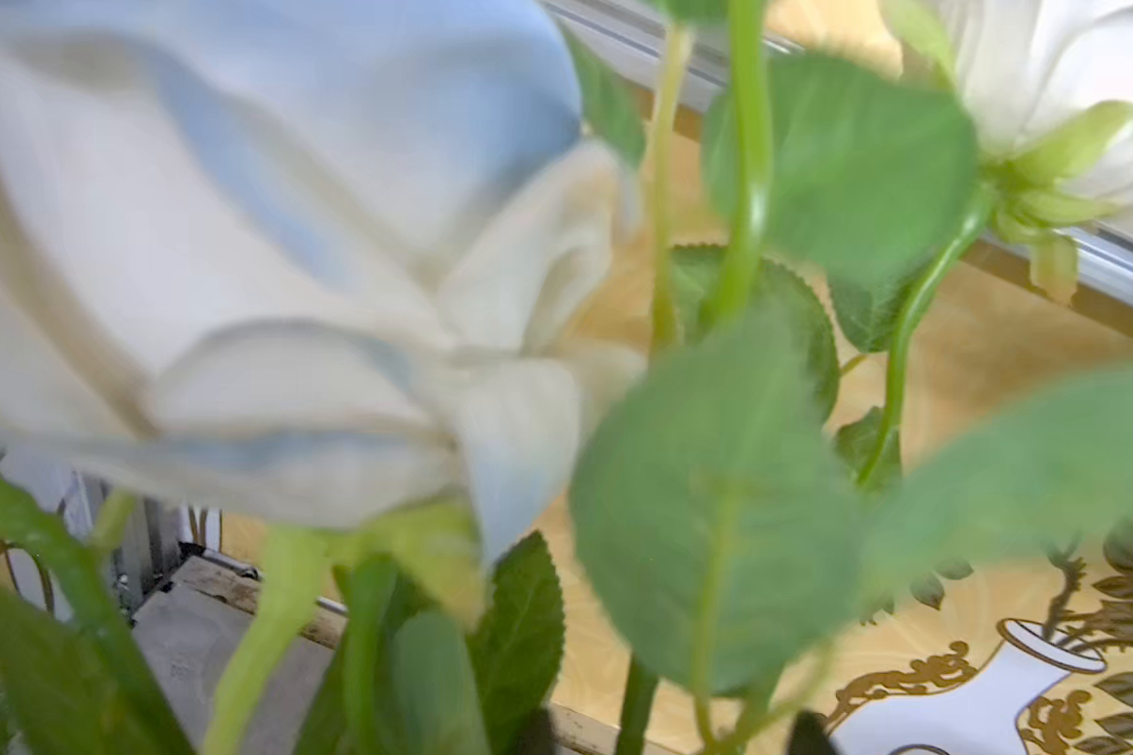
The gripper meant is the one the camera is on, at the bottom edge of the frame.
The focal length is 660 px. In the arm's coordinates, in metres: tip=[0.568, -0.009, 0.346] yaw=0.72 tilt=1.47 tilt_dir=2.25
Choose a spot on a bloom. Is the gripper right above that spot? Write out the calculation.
Bloom: pixel (132, 158)
Spot straight below the gripper: (662, 745)
Error right in the picture: about -0.065 m
Error up in the picture: about -0.001 m
Picture right, in the arm's axes = (cos(yaw), sin(yaw)) = (cos(0.72), sin(0.72)) = (0.752, 0.659)
Picture up, in the arm's axes = (-sin(yaw), cos(yaw)) = (-0.659, 0.752)
Move = error right * picture right + error up * picture up = -0.065 * (0.752, 0.659) + (-0.001) * (-0.659, 0.752) = (-0.048, -0.044) m
Goal = tip + move = (0.568, -0.009) + (-0.048, -0.044) = (0.520, -0.053) m
Length of the move = sqrt((-0.048)^2 + (-0.044)^2) = 0.065 m
Lined up (within 0.02 m)? 0.065 >= 0.02, so no
